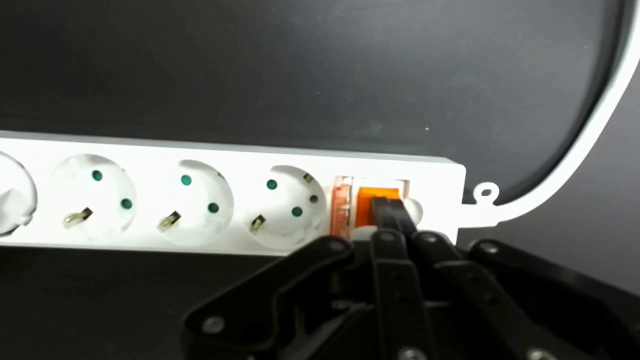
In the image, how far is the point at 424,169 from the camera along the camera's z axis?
6.81 inches

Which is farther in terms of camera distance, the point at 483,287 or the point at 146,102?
the point at 146,102

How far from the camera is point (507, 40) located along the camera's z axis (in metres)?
0.203

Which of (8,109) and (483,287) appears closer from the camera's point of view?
(483,287)

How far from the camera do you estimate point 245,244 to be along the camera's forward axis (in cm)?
17.3

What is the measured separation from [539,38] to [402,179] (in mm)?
118

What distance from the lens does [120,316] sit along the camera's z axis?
0.214 metres

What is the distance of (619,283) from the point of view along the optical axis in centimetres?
23.5

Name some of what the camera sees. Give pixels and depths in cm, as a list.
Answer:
- long white power strip (440, 184): 17.5 cm

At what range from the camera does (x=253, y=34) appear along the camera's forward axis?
19.2 cm

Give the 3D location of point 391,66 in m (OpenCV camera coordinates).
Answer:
(0.038, -0.063, 0.200)

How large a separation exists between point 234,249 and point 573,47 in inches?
8.43

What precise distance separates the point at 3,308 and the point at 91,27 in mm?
164

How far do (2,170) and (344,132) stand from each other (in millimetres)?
156

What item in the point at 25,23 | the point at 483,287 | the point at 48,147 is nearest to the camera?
the point at 483,287

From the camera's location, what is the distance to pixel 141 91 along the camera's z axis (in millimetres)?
193

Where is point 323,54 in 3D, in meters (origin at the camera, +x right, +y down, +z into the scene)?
(0.001, -0.069, 0.197)

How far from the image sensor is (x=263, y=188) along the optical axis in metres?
0.185
